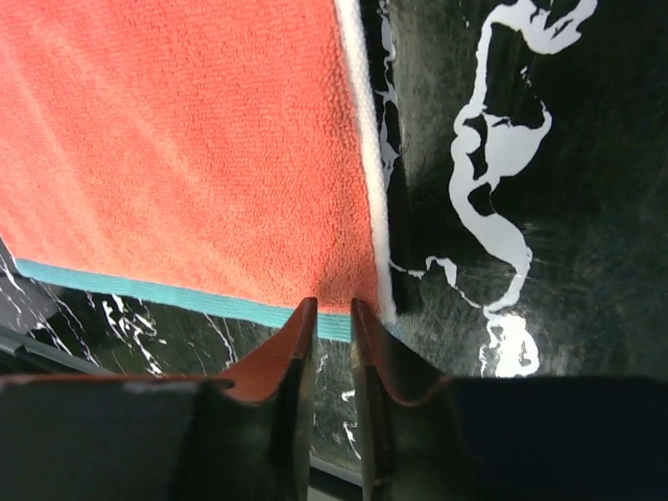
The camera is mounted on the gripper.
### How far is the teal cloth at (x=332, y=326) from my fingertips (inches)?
I'd put it at 0.6 inches.

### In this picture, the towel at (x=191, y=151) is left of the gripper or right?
Left, judging by the image.

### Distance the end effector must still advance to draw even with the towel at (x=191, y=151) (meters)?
The towel at (x=191, y=151): 0.043 meters.

